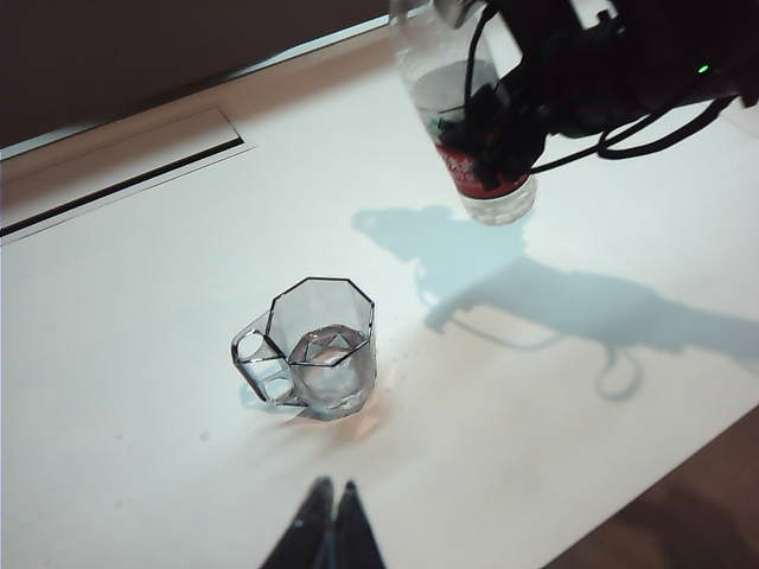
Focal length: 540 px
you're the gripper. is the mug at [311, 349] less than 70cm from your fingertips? yes
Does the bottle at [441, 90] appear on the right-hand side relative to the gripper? yes
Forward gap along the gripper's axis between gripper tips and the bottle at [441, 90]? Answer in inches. 12.1
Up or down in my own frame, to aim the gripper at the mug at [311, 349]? down
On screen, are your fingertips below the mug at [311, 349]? yes
